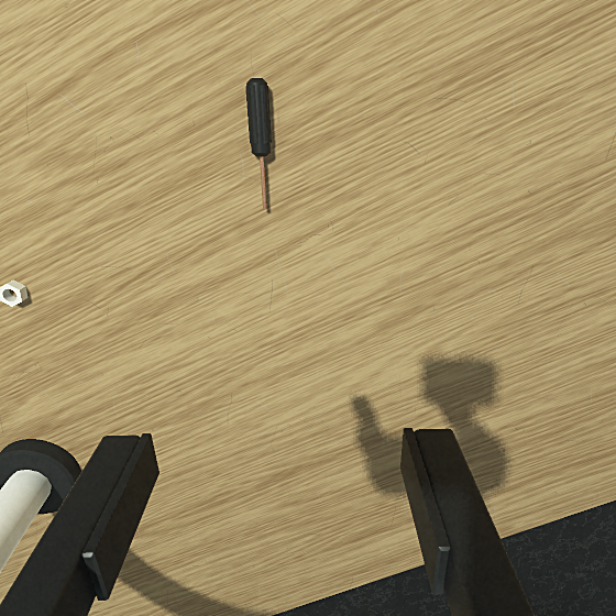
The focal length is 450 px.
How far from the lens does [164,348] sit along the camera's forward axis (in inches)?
17.13

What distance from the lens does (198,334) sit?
0.430 m

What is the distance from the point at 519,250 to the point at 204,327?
30.0 centimetres

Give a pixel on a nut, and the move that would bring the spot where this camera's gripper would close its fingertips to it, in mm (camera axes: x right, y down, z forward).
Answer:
[17,289], offset (-250, -54, 279)

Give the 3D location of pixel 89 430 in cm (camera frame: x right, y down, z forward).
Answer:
(-23.0, 12.9, 47.2)

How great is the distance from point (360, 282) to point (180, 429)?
24.6cm

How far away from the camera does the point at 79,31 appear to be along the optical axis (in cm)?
32.8

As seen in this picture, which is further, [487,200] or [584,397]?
[584,397]

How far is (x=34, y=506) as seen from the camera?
1.460ft

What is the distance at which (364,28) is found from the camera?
33.2 cm

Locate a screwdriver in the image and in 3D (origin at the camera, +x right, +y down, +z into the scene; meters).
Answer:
[259,123], at (-0.037, -0.140, 0.341)

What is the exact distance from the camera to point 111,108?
0.349m

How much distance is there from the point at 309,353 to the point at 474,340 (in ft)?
0.534

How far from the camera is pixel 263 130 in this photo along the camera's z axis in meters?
0.344

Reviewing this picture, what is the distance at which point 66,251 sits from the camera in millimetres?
394

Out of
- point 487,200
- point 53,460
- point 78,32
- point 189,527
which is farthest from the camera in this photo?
point 189,527

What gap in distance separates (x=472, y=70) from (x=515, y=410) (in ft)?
1.094

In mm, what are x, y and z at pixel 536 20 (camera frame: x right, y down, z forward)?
(169, -213, 332)

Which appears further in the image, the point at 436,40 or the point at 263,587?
the point at 263,587
